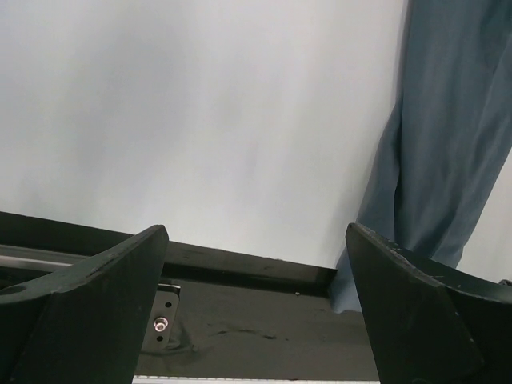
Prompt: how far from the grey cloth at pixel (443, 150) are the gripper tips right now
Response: The grey cloth at pixel (443, 150) is 0.29 m away.

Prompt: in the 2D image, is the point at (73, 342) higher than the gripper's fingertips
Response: No.

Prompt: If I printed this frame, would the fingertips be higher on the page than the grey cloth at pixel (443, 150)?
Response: No.

